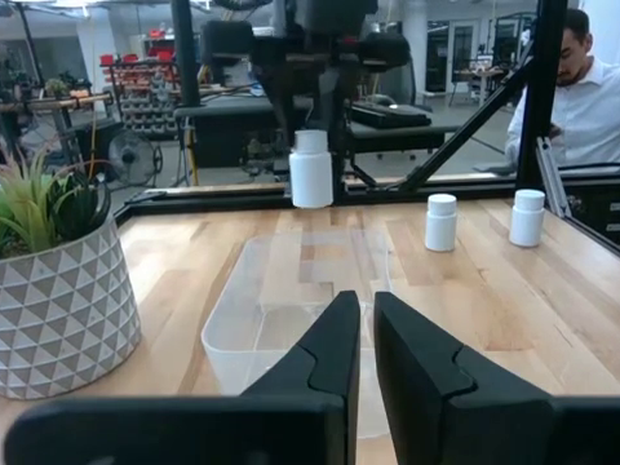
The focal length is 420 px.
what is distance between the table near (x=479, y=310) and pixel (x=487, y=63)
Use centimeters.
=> 426.2
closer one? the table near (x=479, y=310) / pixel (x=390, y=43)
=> pixel (x=390, y=43)
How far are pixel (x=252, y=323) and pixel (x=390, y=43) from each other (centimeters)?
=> 30.6
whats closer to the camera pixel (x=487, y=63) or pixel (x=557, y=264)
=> pixel (x=557, y=264)
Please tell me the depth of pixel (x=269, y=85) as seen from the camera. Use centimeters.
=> 36.6
